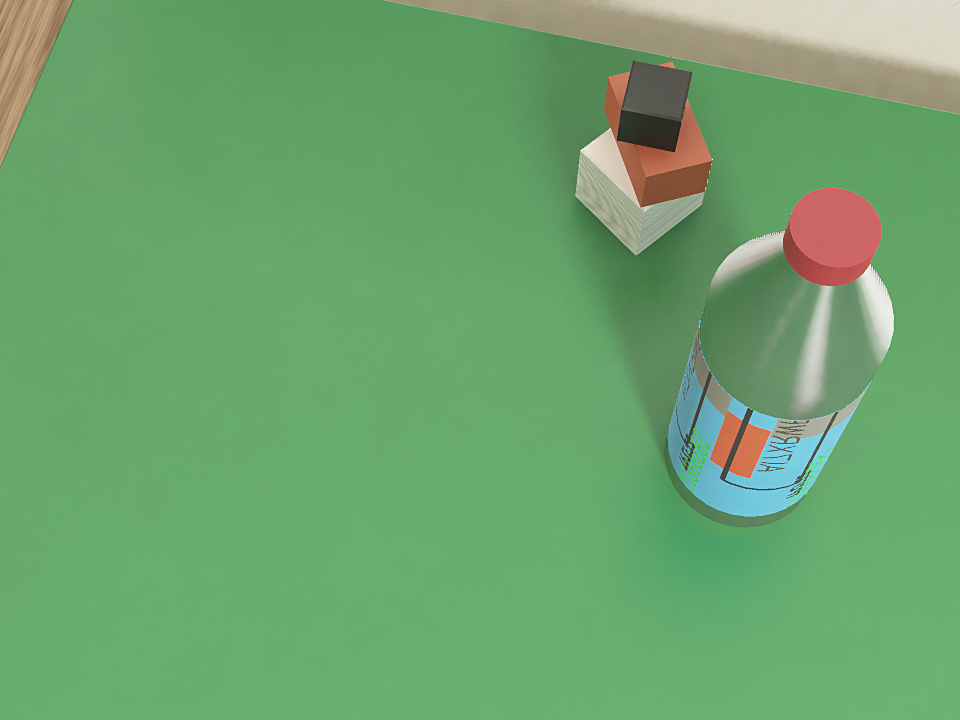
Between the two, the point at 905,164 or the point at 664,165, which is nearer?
the point at 664,165

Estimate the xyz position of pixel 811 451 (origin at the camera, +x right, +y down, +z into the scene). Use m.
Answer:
(0.129, 0.036, 0.604)

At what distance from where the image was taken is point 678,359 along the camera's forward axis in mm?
715

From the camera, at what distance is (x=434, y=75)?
0.78m

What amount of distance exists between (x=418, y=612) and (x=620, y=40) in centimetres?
38.7

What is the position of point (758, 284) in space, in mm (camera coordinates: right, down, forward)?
(97, -26, 538)

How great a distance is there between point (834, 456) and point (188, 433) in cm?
29.0

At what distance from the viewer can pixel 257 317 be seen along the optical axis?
28.50 inches

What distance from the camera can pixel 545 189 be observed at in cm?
75.3

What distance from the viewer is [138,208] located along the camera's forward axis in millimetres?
748

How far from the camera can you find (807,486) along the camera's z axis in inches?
25.88

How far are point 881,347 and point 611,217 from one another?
0.675 ft

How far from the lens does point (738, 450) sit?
0.61m

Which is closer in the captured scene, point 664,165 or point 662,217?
point 664,165

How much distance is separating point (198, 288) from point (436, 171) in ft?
0.42

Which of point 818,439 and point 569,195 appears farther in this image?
point 569,195

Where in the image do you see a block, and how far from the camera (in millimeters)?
(653,106), 659 millimeters

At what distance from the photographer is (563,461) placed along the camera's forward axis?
694 millimetres
